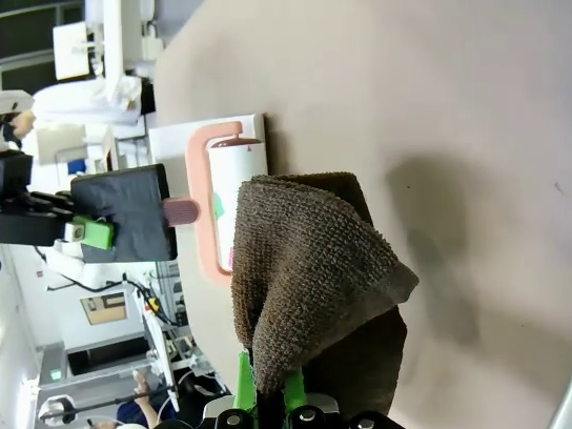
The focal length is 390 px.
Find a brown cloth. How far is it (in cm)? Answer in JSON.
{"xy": [320, 283], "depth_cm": 12.7}
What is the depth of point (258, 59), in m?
0.317
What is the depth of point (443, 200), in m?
0.177
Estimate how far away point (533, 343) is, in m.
0.138
